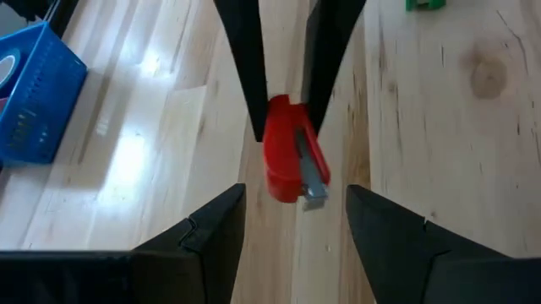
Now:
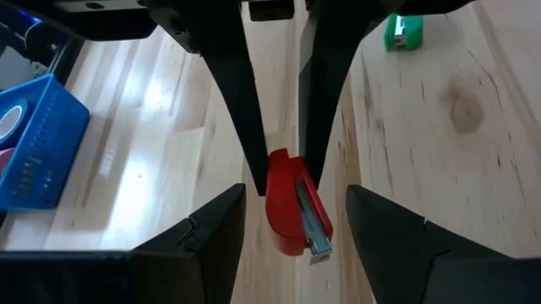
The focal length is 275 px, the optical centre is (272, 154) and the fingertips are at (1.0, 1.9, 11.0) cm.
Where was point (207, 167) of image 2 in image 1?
[208, 126]
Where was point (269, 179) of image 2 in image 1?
[267, 125]
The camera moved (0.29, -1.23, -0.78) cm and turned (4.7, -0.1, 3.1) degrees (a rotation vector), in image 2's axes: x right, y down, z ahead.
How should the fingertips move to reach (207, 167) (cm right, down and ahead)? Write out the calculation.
Same point in image 1: (208, 126)
Lens distortion: small
Corrected for the turn = (208, 126) rotated by (-4.7, 0.1, -3.1) degrees = (208, 152)
Disparity in y = 152 - 167 = -15 px
Pixels from centre = 152 - 154 = -2 px
Depth = (focal length × move down - pixels from centre × move ahead) / disparity = (275 × (-1.23) - (-2) × (-0.78)) / (-15) = (-338.25 - 1.56) / (-15) = -339.81 / (-15) = 22.7 cm
Right of the camera = (x - centre x) × depth / focal length = (207 - 272) × 22.7 / 275 = -5.4 cm
Down from the camera = (y - centre y) × depth / focal length = (167 - 154) × 22.7 / 275 = 1.1 cm
From the fingertips = (right, down, depth) - fingertips = (-5.4, 1.1, 22.7) - (1.0, 1.9, 11.0) = (-6.4, -0.8, 11.7) cm
Between the fingers? no
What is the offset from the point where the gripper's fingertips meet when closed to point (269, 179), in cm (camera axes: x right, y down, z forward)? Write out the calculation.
Same point in image 1: (267, 125)
Lens distortion: small
Corrected for the turn = (267, 125) rotated by (-4.7, 0.1, -3.1) degrees = (267, 148)
Disparity in y = 148 - 179 = -31 px
Pixels from centre = 148 - 154 = -6 px
Depth = (focal length × move down - pixels from centre × move ahead) / disparity = (275 × (-1.23) - (-6) × (-0.78)) / (-31) = (-338.25 - 4.68) / (-31) = -342.93 / (-31) = 11.1 cm
Right of the camera = (x - centre x) × depth / focal length = (269 - 272) × 11.1 / 275 = -0.1 cm
Down from the camera = (y - centre y) × depth / focal length = (179 - 154) × 11.1 / 275 = 1.0 cm
From the fingertips = (right, down, depth) - fingertips = (-0.1, 1.0, 11.1) - (1.0, 1.9, 11.0) = (-1.1, -0.9, 0.1) cm
Between the fingers? yes
